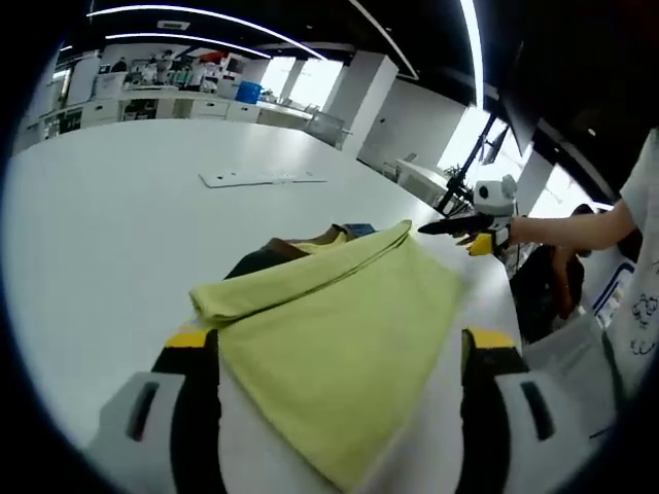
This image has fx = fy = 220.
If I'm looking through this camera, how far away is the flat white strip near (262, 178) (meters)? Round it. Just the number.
0.38
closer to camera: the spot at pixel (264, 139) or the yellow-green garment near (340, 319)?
yellow-green garment near (340, 319)
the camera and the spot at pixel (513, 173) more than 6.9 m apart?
no
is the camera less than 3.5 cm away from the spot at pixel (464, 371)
no
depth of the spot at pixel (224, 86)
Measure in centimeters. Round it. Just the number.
190
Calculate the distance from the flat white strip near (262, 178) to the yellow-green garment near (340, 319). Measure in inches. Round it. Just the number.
12
